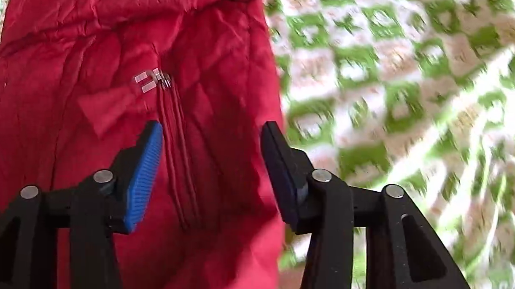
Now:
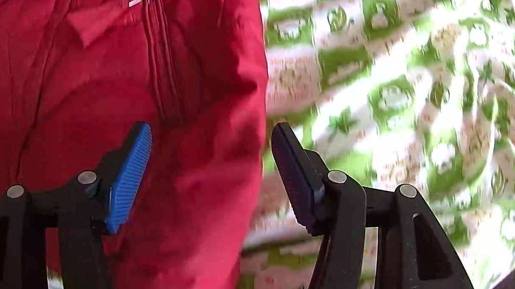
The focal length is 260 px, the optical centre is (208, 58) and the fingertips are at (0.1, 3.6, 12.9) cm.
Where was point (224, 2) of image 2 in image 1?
[245, 107]
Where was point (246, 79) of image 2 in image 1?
[268, 205]
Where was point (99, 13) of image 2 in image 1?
[110, 100]
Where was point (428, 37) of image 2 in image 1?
[447, 126]
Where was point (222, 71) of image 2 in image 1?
[242, 190]
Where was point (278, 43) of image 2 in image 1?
[298, 142]
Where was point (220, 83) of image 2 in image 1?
[241, 203]
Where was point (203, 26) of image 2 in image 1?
[222, 130]
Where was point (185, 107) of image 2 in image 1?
[205, 218]
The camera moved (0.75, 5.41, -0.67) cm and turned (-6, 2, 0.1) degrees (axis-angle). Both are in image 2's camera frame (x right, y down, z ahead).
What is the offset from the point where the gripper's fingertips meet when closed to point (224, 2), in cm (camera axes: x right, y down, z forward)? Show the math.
In image 1: (245, 107)
Lens distortion: small
Corrected for the turn = (245, 107) rotated by (6, -2, -0.1) degrees = (235, 79)
Disparity in y = 79 - 2 = 77 px
Pixels from centre = 79 - 58 = 21 px
Depth = (focal length · move down - pixels from centre · move ahead) / disparity = (260 · 5.41 - 21 · (-0.67)) / 77 = (1406.6 - (-14.07)) / 77 = 1420.67 / 77 = 18.5 cm
Right of the camera = (x - centre x) · depth / focal length = (224 - 208) · 18.5 / 260 = 1.1 cm
Down from the camera = (y - centre y) · depth / focal length = (2 - 58) · 18.5 / 260 = -4.0 cm
Offset = (right, down, depth) - fingertips = (1.1, -4.0, 18.5) - (0.1, 3.6, 12.9) = (1.0, -7.6, 5.6) cm
Would closing now pinch that exact spot? no
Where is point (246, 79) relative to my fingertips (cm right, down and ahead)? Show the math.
In image 1: (268, 205)
Lens distortion: too large to triangulate
Depth ≈ 13.9 cm
Right of the camera = (x - centre x) · depth / focal length = (246 - 208) · 13.9 / 260 = 2.0 cm
Down from the camera = (y - centre y) · depth / focal length = (79 - 58) · 13.9 / 260 = 1.1 cm
Offset = (right, down, depth) - fingertips = (2.0, 1.1, 13.9) - (0.1, 3.6, 12.9) = (1.9, -2.5, 1.0) cm
Would closing now pinch that exact spot? no
